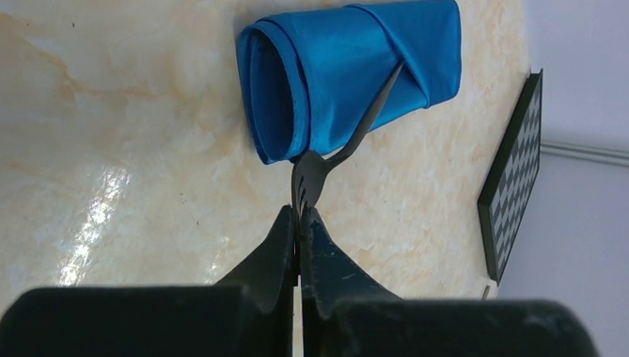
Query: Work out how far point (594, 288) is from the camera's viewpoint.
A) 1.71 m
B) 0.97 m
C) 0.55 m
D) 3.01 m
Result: B) 0.97 m
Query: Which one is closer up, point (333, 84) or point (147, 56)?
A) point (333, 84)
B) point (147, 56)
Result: B) point (147, 56)
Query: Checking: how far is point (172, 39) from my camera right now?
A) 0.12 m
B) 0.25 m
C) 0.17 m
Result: C) 0.17 m
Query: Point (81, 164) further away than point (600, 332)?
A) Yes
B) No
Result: B) No
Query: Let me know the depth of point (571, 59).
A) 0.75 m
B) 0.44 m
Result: A) 0.75 m
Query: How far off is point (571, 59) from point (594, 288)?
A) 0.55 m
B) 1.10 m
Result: A) 0.55 m
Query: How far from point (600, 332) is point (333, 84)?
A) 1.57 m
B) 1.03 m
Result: B) 1.03 m
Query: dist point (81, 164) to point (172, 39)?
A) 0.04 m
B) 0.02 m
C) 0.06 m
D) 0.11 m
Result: C) 0.06 m
